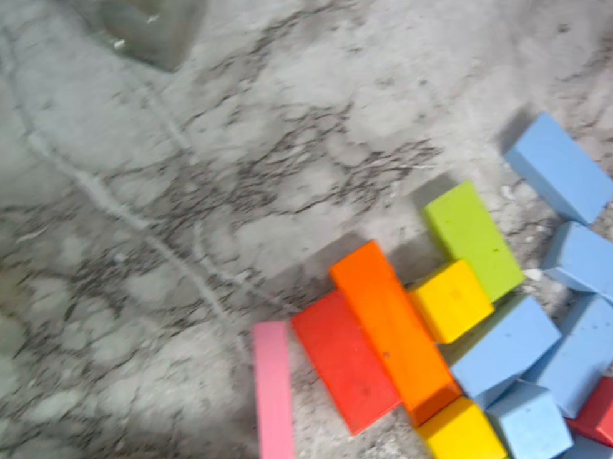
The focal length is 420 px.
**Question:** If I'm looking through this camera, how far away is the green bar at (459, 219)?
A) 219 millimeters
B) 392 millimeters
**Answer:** A) 219 millimeters

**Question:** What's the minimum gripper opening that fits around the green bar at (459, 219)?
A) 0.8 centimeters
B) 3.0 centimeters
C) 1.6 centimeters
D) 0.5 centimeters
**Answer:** B) 3.0 centimeters

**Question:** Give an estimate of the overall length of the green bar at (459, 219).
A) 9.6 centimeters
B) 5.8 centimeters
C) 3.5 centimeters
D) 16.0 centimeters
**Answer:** B) 5.8 centimeters

